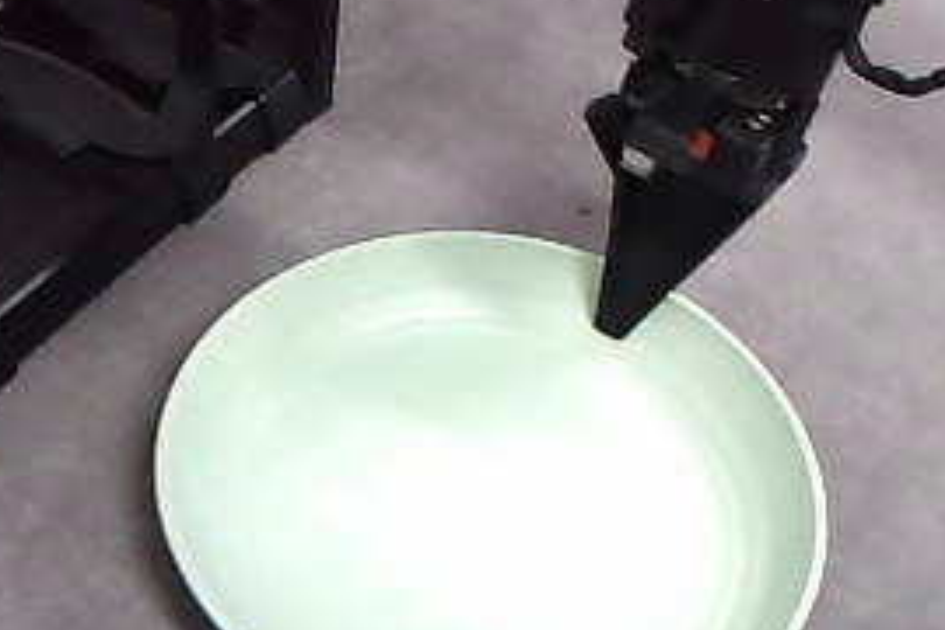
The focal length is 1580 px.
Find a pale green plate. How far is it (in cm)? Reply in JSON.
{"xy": [502, 530], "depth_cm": 48.6}
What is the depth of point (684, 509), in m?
0.504
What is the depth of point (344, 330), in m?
0.524
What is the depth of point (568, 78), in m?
0.641
